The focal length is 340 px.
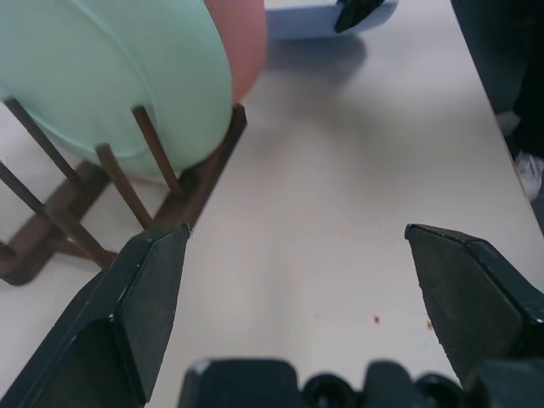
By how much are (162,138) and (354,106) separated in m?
0.182

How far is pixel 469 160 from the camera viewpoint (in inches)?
10.08

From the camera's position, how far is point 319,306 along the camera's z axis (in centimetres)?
19.7

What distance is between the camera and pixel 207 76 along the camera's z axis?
187mm

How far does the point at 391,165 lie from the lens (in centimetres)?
26.1

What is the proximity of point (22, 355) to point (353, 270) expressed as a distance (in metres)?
0.200

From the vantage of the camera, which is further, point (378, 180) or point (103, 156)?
point (378, 180)

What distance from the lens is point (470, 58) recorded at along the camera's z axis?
34.0 centimetres

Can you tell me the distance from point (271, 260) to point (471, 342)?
15.2 centimetres

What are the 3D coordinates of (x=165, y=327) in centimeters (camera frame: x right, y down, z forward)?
(-2.6, 2.9, 8.0)

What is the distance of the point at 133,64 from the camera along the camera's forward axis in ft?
0.571

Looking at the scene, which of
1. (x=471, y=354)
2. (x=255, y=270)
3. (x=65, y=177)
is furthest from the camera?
(x=65, y=177)

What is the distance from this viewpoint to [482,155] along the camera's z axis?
258 millimetres

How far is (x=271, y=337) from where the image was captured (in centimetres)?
18.7

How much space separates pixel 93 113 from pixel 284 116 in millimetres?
161

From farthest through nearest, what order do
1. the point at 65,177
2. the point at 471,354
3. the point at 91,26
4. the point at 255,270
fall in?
the point at 65,177
the point at 255,270
the point at 91,26
the point at 471,354

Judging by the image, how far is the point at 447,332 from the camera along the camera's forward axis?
0.082m

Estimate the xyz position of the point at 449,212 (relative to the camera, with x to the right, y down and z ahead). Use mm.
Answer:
(121, 4, 229)

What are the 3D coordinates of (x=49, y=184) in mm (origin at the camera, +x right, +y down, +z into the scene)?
(-192, -18, 286)

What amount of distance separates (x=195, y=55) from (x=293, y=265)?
0.443 ft

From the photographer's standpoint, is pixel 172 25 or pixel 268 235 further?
pixel 268 235

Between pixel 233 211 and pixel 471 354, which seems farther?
pixel 233 211
